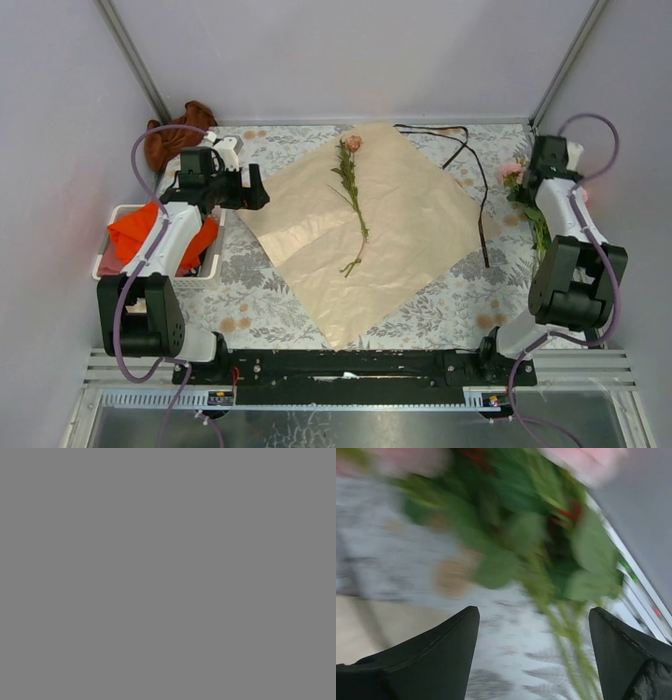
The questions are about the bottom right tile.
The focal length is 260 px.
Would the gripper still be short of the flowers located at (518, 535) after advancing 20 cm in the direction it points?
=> no
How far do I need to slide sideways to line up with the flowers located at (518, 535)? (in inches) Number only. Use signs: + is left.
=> +0.5
